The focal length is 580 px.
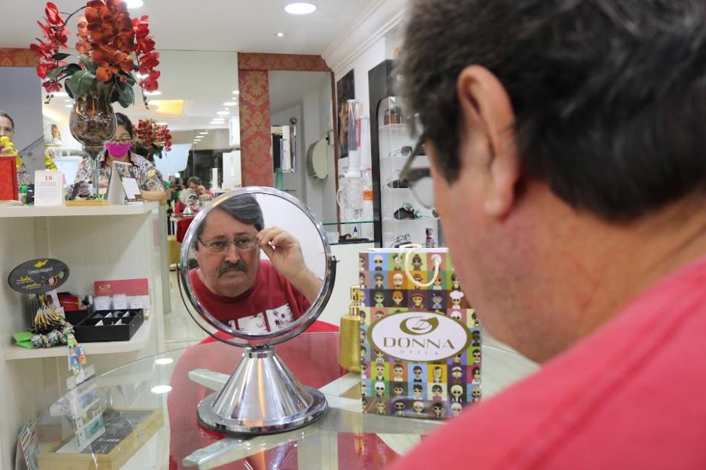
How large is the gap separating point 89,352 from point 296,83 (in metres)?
4.29

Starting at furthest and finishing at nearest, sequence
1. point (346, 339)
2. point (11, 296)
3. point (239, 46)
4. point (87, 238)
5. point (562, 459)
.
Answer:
point (239, 46) > point (87, 238) > point (11, 296) > point (346, 339) > point (562, 459)

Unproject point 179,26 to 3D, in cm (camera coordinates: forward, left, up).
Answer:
(443, 134, 161)

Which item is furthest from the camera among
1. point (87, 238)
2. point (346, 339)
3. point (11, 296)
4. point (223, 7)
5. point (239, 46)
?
point (239, 46)

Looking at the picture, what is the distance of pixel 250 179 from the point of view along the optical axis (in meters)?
5.34

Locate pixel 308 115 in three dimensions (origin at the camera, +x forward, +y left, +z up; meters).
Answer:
(5.47, 0.43, 1.13)

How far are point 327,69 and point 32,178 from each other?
2.72 m

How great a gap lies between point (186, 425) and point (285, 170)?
14.9 feet

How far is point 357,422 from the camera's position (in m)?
0.97

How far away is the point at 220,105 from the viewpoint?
522cm

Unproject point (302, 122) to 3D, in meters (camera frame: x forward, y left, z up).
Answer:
(5.47, 0.48, 1.07)

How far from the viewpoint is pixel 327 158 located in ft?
17.7

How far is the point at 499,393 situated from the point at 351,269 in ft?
8.99

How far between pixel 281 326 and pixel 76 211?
838mm

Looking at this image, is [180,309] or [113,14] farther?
[180,309]

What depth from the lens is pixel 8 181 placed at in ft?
5.20

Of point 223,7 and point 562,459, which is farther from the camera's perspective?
point 223,7

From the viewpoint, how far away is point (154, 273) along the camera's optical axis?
2020 mm

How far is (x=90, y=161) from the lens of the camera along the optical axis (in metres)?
1.80

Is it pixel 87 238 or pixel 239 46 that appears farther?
pixel 239 46

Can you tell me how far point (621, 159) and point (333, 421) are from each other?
30.4 inches

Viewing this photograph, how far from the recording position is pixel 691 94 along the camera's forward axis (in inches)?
12.4

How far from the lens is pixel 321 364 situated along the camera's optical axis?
1.29m
